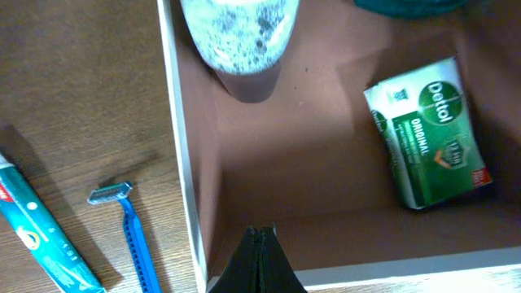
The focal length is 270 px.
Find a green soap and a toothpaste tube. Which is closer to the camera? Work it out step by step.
Green soap: at (427, 133), depth: about 17.2 cm
Toothpaste tube: at (41, 236), depth: about 19.3 cm
Depths: 17.2 < 19.3
Closer: green soap
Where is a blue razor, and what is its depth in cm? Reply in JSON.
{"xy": [129, 236], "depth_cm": 19.9}
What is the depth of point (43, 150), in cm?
20.9
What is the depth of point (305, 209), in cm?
20.2
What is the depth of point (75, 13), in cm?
20.5
